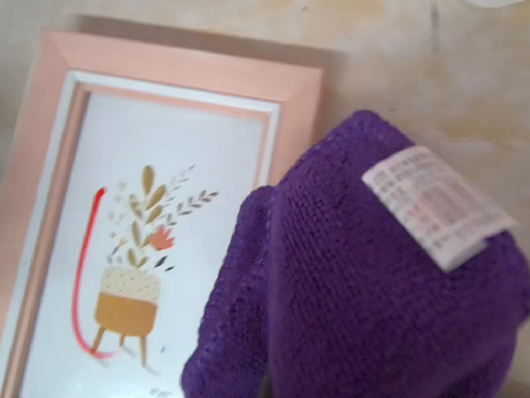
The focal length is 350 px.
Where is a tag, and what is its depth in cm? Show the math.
Location: (437, 208)
Edge pixels: (395, 153), (482, 250)
Apparent size = sqrt((482 - 395)^2 + (250 - 153)^2) = 130 px
Actual size: about 2.6 cm
Distance = focal length * actual size / apparent size = 350 * 2.6 / 130 = 7.0 cm
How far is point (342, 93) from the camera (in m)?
0.184
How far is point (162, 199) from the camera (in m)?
0.184
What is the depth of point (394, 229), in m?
0.072
